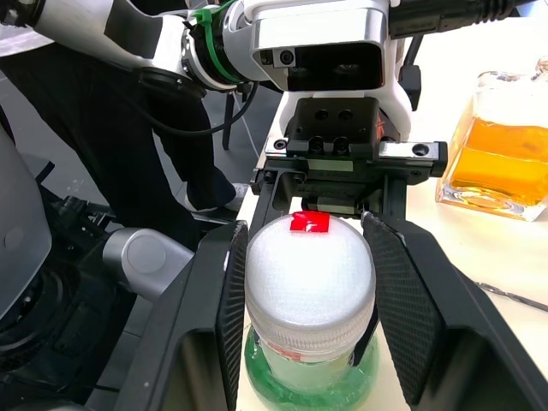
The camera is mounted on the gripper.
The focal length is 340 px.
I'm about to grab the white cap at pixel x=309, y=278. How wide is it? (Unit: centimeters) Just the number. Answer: 3.4
